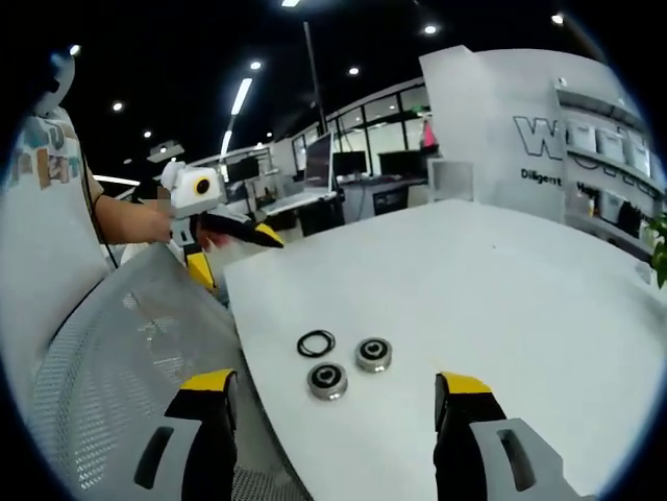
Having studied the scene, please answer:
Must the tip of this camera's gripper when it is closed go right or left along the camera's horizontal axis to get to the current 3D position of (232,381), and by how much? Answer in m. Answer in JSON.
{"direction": "left", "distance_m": 0.075}

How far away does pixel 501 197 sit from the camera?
0.99 metres

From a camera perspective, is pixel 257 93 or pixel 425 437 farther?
pixel 257 93

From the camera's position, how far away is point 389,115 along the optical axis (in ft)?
9.34

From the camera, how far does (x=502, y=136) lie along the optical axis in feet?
4.44

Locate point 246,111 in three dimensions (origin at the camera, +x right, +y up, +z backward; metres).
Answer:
(-1.456, 2.492, -2.717)

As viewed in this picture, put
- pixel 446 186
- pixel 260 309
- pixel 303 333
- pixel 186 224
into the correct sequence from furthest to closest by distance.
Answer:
pixel 446 186 → pixel 260 309 → pixel 303 333 → pixel 186 224

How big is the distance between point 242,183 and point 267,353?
330.3 centimetres

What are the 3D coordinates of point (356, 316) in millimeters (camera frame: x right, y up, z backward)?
(31, -77, -319)

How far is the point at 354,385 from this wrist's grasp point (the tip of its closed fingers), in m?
0.11

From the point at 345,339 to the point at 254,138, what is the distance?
4666 mm

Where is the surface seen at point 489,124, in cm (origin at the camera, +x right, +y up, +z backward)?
(146.2, 133.9, -140.0)

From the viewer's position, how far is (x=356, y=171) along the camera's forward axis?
2453 millimetres

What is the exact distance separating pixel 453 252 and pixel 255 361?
47.0 centimetres

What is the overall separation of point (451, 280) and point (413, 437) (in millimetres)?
294

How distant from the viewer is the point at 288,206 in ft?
2.36

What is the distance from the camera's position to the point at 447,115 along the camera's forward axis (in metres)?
1.71

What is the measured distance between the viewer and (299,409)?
0.622 ft

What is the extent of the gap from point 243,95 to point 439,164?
99.67 inches

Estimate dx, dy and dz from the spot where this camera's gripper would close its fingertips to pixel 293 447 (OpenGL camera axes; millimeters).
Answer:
(-44, -107, -24)

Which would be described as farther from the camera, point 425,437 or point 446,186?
point 446,186

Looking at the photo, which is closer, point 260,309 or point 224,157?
point 260,309

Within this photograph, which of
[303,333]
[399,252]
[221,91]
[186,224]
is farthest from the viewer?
[221,91]

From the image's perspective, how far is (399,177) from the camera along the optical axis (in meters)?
2.22

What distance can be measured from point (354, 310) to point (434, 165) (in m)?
1.72

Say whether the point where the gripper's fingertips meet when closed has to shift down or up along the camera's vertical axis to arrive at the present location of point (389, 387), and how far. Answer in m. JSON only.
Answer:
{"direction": "down", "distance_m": 0.067}

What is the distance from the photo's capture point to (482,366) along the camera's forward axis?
0.19 metres
